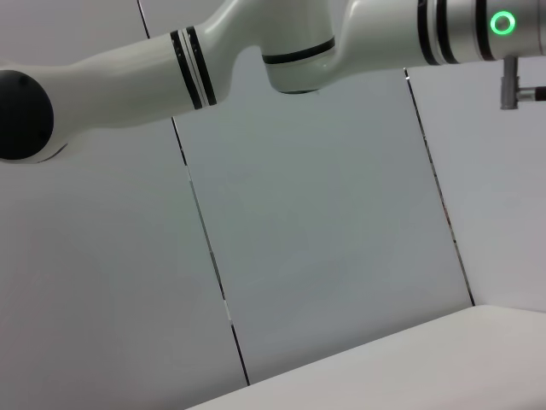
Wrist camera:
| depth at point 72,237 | 73 cm |
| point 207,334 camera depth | 77 cm |
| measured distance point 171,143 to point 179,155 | 2 cm |
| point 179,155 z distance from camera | 77 cm |
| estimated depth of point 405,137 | 84 cm |
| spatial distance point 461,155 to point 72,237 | 58 cm |
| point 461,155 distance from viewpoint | 79 cm |
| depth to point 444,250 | 85 cm |
